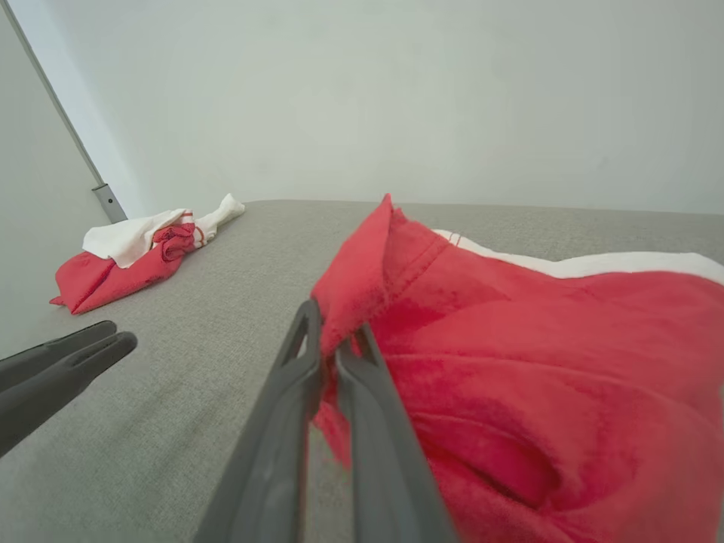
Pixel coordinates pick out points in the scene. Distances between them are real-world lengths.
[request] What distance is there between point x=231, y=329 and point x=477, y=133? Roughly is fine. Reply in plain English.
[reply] Just about 0.44 meters.
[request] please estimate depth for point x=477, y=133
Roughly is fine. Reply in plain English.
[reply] Roughly 0.54 meters from the viewpoint.
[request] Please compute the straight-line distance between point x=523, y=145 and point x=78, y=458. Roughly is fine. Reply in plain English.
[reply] I'd say 0.59 meters.
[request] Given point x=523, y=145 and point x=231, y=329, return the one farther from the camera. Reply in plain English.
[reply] I think point x=523, y=145.
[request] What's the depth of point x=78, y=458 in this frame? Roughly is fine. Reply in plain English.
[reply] Roughly 0.24 meters.
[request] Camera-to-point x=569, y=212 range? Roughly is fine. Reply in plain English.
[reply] That's 0.34 meters.
